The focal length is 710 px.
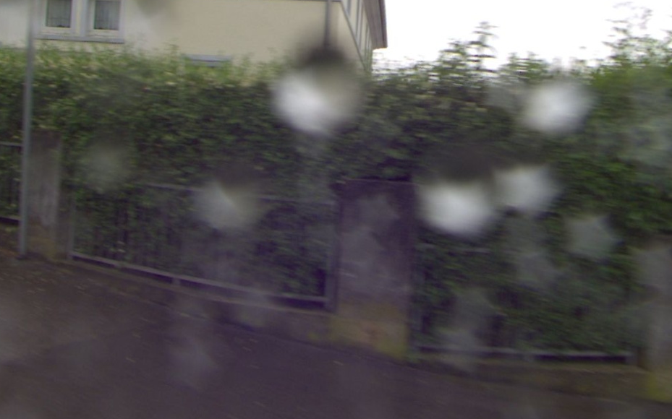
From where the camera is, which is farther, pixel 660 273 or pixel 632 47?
pixel 632 47

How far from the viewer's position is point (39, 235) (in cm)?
622

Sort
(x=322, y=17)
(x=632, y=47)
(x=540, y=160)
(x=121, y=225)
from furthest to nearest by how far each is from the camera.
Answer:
(x=322, y=17) → (x=121, y=225) → (x=632, y=47) → (x=540, y=160)

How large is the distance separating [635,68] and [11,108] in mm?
5446

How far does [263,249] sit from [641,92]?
300cm

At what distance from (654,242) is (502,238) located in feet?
3.63

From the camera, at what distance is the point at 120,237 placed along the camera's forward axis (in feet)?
19.4

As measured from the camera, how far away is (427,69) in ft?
17.7

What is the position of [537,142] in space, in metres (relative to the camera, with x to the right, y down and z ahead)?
(1.39, -0.44, 4.86)

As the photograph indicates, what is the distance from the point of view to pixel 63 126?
20.4 ft

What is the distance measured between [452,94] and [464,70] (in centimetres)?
22

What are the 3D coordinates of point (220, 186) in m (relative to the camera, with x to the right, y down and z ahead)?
(-0.84, -0.17, 5.26)

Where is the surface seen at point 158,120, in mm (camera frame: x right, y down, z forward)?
(-1395, -681, 5600)

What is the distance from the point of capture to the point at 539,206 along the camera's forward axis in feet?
15.9

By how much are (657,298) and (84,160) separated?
4.59 meters

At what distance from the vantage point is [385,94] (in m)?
5.09

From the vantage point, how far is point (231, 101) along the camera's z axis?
537cm

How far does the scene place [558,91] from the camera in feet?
16.9

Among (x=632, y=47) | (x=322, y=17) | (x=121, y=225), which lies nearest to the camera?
(x=632, y=47)

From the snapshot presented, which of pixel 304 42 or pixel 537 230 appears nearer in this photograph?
pixel 537 230

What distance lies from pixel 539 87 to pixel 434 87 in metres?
0.80

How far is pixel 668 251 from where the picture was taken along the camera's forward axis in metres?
4.89

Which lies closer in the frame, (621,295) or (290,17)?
(621,295)
